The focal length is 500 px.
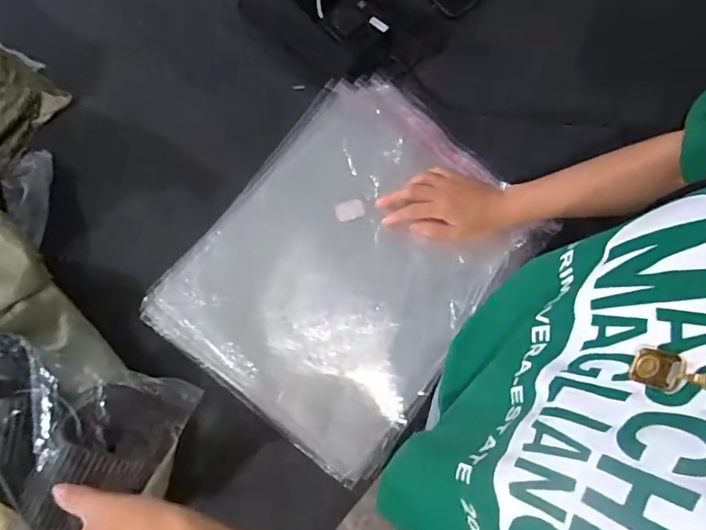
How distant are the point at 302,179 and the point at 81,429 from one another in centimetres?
36.0

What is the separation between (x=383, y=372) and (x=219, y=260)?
231mm

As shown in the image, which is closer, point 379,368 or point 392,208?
point 379,368

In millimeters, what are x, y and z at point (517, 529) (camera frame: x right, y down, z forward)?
(82, 131, 250)

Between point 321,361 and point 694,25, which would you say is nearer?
point 321,361

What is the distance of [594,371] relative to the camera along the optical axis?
26.8 centimetres

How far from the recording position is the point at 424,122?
655mm

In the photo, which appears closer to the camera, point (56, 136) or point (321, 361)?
point (321, 361)

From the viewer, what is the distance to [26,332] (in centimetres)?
55.6

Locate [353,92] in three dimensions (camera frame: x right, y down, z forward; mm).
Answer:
(0, -224, 653)

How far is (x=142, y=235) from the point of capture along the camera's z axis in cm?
64.9

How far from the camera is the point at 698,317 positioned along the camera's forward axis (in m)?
0.230

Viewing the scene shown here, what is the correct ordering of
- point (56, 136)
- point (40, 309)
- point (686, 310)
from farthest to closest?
point (56, 136) > point (40, 309) > point (686, 310)

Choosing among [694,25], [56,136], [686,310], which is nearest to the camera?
[686,310]

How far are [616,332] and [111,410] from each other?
0.452 metres

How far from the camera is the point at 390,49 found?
2.248ft

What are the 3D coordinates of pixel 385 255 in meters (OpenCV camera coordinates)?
(0.040, -0.012, 0.627)

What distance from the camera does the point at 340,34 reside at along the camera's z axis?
2.201 feet

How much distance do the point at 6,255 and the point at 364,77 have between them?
0.474 meters

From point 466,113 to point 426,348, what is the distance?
1.100 feet

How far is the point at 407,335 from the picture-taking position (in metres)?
0.587

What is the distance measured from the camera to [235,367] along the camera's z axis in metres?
0.573
